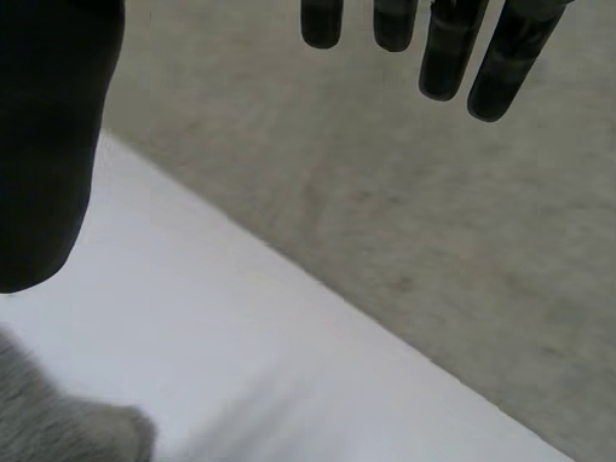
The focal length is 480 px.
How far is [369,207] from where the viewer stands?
2.266 ft

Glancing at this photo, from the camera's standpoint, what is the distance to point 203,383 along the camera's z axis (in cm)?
41.4

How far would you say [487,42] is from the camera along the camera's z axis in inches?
23.73

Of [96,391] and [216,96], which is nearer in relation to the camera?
[96,391]

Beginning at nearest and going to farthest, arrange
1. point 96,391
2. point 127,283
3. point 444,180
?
point 96,391
point 127,283
point 444,180

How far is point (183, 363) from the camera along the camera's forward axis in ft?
1.383

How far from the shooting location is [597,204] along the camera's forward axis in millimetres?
581

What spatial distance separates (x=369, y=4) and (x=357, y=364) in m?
0.481

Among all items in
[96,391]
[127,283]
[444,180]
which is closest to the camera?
[96,391]

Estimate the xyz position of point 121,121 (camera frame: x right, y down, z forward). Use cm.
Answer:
(-33.4, -19.7, 84.5)

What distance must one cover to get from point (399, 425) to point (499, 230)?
28.0cm

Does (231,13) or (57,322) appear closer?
(57,322)

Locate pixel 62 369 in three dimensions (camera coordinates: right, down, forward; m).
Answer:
(-0.183, 0.103, 0.352)

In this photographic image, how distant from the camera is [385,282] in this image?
2.286 feet

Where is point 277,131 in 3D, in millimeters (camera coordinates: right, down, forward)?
(-46, -154, 730)

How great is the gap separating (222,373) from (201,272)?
17.2 centimetres

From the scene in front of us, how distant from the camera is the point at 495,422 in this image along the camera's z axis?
0.620 meters

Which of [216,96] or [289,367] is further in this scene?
[216,96]

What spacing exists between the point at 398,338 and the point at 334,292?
115mm

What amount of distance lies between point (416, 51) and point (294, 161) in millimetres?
233

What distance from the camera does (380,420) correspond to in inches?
20.20

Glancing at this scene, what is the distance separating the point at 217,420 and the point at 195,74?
57.3cm

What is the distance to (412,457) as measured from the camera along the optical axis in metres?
0.486
